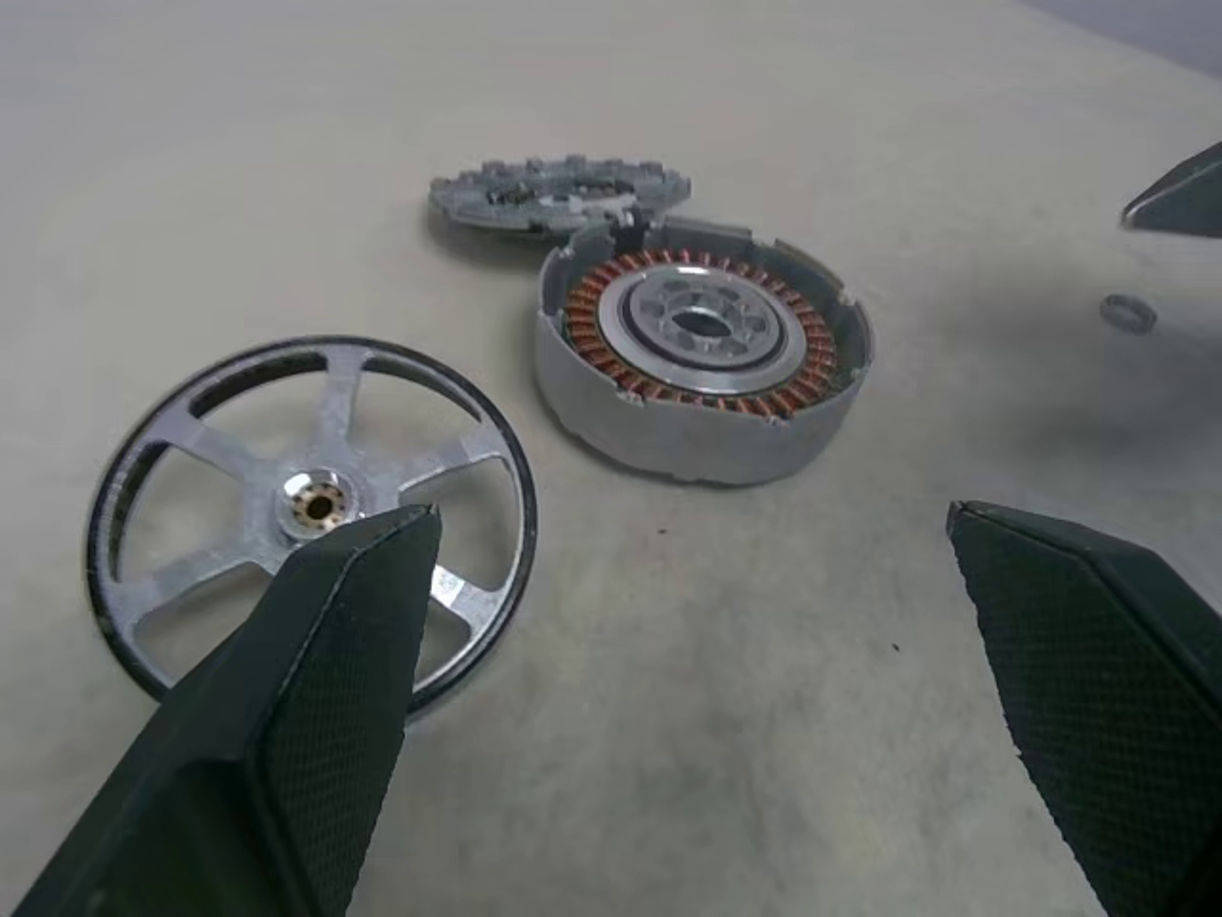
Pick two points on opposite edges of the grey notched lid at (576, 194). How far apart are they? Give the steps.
True size ~ 7.5 cm
Edges: (430, 194), (688, 194)
Apparent size = 688 - 430 = 258 px
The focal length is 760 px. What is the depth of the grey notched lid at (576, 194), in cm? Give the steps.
Depth = focal length * true size / apparent size = 760 * 7.5 / 258 = 22.1 cm
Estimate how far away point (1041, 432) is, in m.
0.192
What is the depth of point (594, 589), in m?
0.142
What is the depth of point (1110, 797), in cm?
6.8
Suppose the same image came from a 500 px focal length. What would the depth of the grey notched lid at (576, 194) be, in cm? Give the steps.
Depth = focal length * true size / apparent size = 500 * 7.5 / 258 = 14.5 cm
